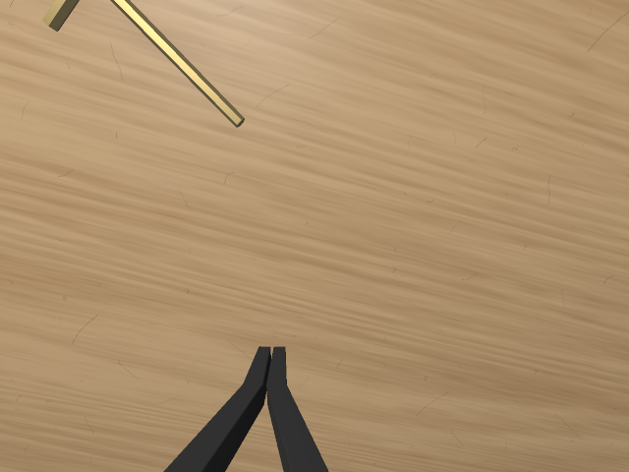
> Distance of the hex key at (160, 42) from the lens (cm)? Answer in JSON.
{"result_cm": 12.7}
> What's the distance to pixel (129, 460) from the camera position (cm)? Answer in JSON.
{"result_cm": 20.2}
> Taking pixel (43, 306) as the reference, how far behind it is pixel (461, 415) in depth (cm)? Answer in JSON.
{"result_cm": 2.7}
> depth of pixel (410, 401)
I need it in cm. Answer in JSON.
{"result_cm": 19.1}
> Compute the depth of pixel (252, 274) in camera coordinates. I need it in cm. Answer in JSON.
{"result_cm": 16.4}
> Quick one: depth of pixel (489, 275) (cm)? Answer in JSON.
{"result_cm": 16.6}
